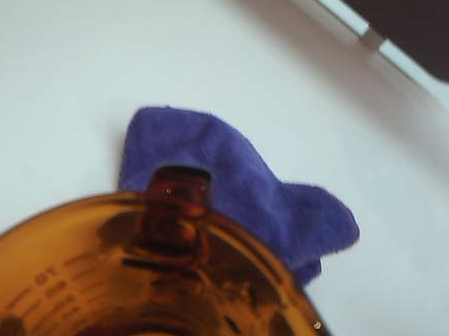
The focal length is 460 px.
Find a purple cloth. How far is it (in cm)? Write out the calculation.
Location: (301, 220)
Opposite edges: (127, 131), (346, 246)
Size in pixels = √((346 - 127)² + (246 - 131)²) = 247 px
Physical size ≈ 15.0 cm
Depth = focal length · physical size / size in pixels = 460 · 15.0 / 247 = 27.9 cm
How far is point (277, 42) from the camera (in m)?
0.446
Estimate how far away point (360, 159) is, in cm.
40.2
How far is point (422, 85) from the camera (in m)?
0.506
